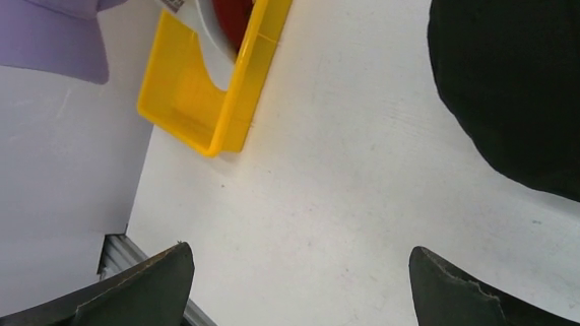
Query: Is the hand placed to the left of the lavender hat @ column 47, row 0?
Result: No
Query: Where the black hat @ column 534, row 40 is the reference, is the lavender hat @ column 47, row 0 right or left of it in the photo?
Result: Left
Query: depth check: moving the black hat @ column 534, row 40 to the lavender hat @ column 47, row 0, does it go closer to the camera or farther from it?
Result: Farther
